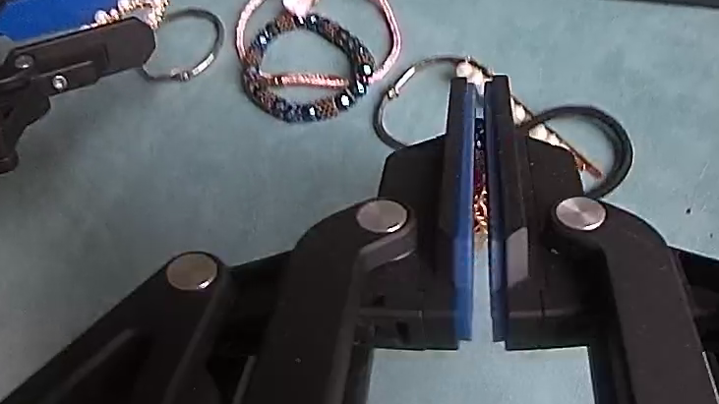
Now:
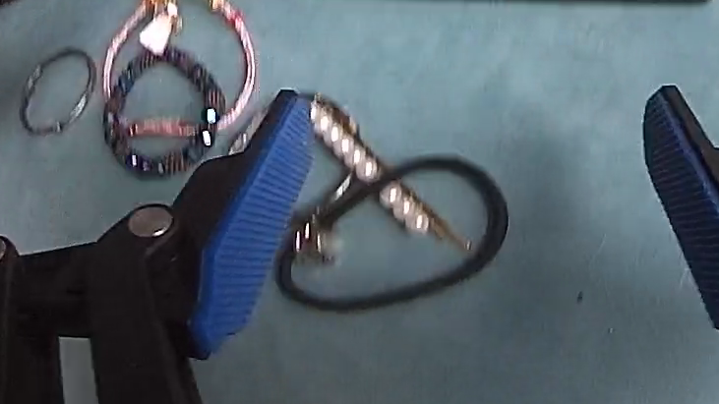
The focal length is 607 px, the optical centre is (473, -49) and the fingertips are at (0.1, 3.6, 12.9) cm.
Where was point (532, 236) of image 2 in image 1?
[649, 168]
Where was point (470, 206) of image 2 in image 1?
[601, 145]
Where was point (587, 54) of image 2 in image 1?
[685, 42]
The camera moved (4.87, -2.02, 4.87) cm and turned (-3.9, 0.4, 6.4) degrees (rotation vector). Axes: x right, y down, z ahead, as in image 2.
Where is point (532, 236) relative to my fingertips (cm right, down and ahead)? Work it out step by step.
Match in image 1: (649, 168)
Lens distortion: noticeable, but triangulation still works here
Without the rotation = (649, 168) rotated by (3.9, -0.4, -6.4) degrees = (661, 102)
Disparity in y = 102 − 236 = -134 px
Pixels from centre = 102 − (-49) = 151 px
Depth = (focal length × move down − pixels from centre × move ahead) ÷ disparity = (607 × (-2.02) − 151 × 4.87) ÷ (-134) = (-1226.14 − 735.37) ÷ (-134) = -1961.51 ÷ (-134) = 14.6 cm
Right of the camera ≈ 1.5 cm
Down from the camera ≈ 7.5 cm
Offset = (right, down, depth) − fingertips = (1.5, 7.5, 14.6) − (0.1, 3.6, 12.9) = (1.4, 3.9, 1.7) cm
Is that point where the fingertips would close? no
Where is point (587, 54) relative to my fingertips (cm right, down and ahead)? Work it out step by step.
Match in image 1: (685, 42)
Lens distortion: too large to triangulate
Depth by eye ≈ 17.5 cm
Right of the camera ≈ 3.4 cm
Down from the camera ≈ 3.1 cm
Offset = (right, down, depth) − fingertips = (3.4, 3.1, 17.5) − (0.1, 3.6, 12.9) = (3.3, -0.5, 4.6) cm
Is that point where the fingertips would close? no
